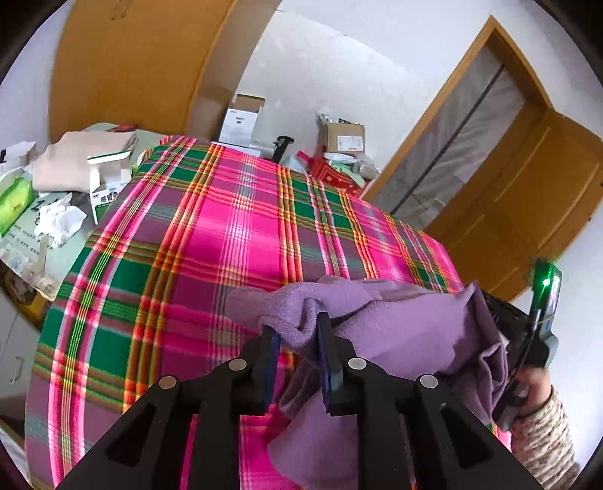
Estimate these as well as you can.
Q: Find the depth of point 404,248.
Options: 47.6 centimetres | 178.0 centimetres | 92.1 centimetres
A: 47.6 centimetres
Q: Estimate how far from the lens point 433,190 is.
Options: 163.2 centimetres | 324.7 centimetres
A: 163.2 centimetres
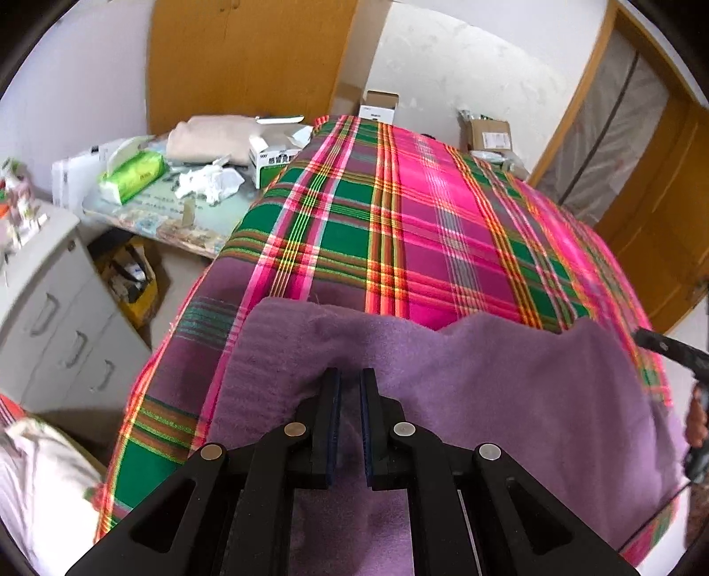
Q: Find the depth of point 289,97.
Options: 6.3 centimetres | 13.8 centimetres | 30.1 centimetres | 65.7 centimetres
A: 65.7 centimetres
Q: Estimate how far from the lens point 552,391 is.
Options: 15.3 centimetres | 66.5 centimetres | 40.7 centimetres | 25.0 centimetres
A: 15.3 centimetres
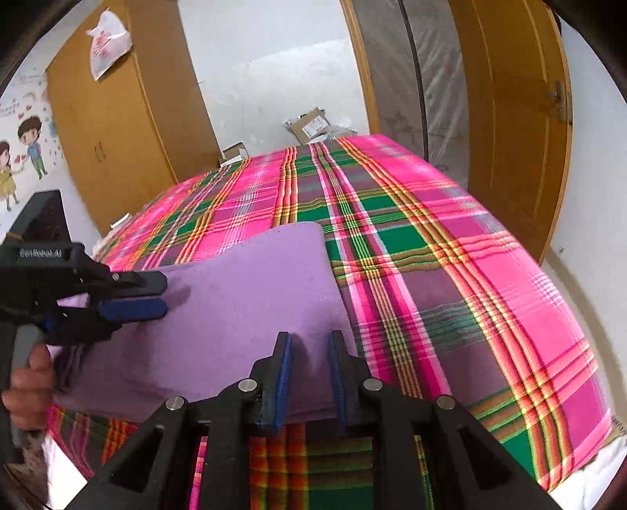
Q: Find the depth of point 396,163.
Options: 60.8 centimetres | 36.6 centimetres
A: 36.6 centimetres
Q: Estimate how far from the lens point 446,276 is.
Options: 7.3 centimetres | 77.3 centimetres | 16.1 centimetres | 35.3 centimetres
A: 16.1 centimetres
